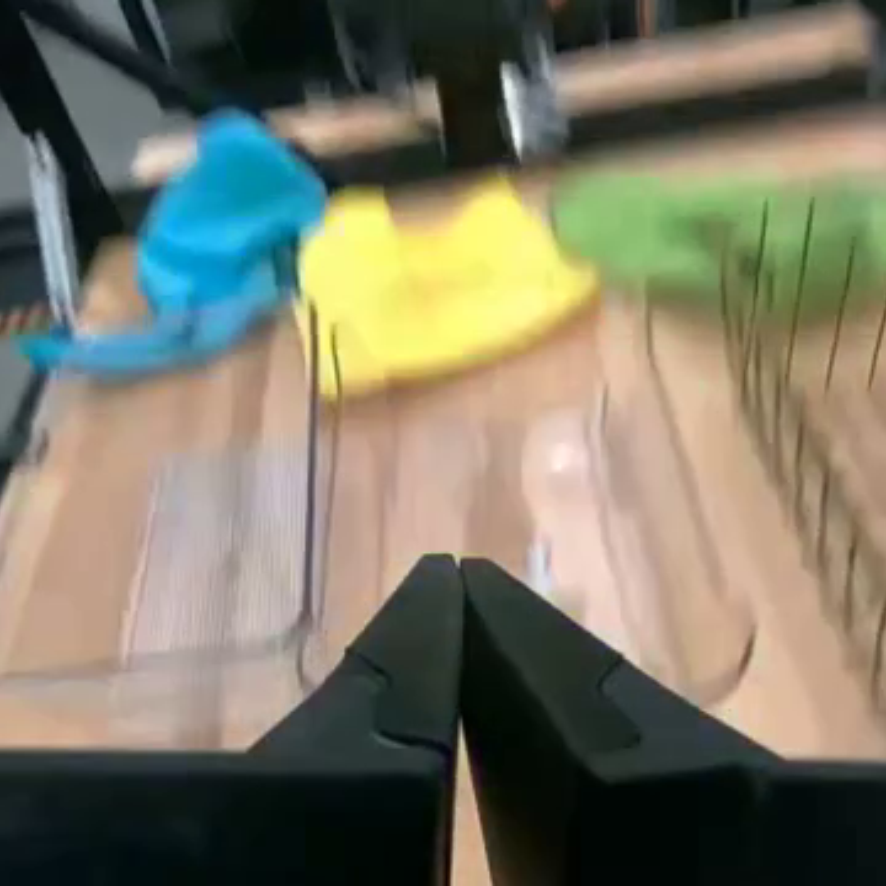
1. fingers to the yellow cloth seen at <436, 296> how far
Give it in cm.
44.4 centimetres
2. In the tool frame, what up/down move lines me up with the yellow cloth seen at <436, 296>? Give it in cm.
3.9 centimetres down
